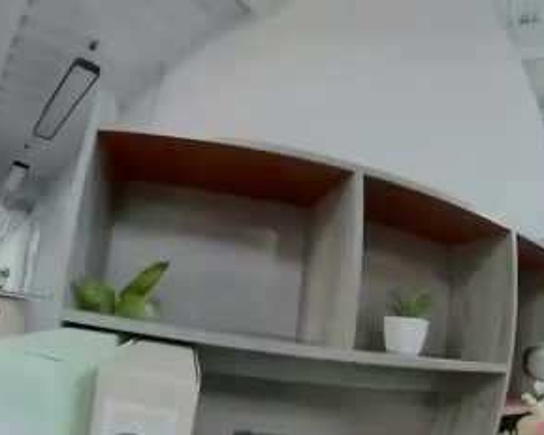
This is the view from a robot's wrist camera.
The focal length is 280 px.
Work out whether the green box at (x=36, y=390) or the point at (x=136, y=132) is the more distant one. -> The point at (x=136, y=132).
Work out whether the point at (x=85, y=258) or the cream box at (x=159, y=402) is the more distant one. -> The point at (x=85, y=258).
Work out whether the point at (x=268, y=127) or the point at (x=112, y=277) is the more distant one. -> The point at (x=268, y=127).
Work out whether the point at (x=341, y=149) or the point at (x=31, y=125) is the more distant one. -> The point at (x=31, y=125).
